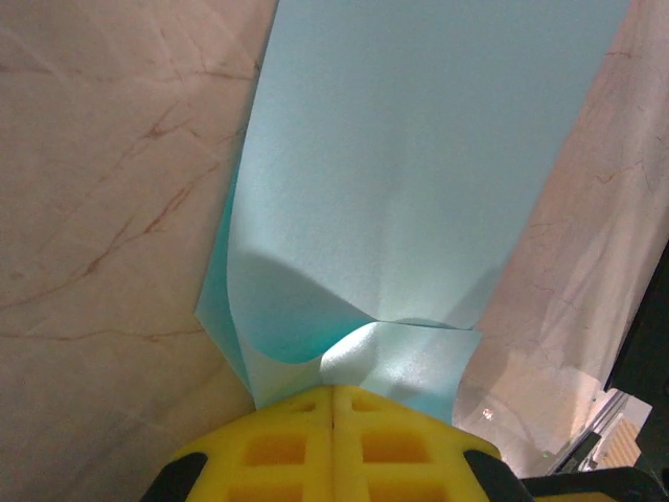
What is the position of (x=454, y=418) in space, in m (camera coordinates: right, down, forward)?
(0.047, 0.062, 0.152)

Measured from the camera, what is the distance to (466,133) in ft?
0.32

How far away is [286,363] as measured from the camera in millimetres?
81

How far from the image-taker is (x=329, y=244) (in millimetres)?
78

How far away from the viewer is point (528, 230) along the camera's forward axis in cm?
14.0

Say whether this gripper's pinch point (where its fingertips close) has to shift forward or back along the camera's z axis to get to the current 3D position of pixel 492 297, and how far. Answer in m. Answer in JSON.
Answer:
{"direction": "forward", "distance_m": 0.046}

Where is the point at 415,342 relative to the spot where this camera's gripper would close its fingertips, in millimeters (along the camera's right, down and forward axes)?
(23, -11, 18)

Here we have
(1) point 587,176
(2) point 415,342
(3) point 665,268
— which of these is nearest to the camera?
(2) point 415,342

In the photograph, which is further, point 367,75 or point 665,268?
point 665,268

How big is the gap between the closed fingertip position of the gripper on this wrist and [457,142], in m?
0.07

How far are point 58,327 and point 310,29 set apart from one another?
0.05m

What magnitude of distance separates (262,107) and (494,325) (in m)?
0.12

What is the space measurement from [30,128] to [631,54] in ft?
0.62

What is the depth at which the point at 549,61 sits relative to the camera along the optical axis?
0.11m

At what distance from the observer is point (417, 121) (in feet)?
0.27

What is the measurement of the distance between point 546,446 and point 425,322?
25.6 centimetres

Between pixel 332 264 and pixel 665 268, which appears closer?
pixel 332 264

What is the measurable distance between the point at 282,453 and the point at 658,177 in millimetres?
283

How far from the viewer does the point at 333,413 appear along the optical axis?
0.08 m

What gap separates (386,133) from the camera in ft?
0.26

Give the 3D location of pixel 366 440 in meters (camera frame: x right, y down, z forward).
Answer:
(0.007, 0.032, 0.070)

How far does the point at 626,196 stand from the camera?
8.33 inches

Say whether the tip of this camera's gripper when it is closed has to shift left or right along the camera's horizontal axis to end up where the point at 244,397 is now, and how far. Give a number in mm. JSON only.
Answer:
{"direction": "left", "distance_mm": 17}

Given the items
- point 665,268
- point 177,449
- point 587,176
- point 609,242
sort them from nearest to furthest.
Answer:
point 177,449, point 587,176, point 609,242, point 665,268

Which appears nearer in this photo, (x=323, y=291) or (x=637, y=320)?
(x=323, y=291)

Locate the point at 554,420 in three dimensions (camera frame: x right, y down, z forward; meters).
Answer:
(0.157, 0.117, 0.282)

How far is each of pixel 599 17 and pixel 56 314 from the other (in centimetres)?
15.7
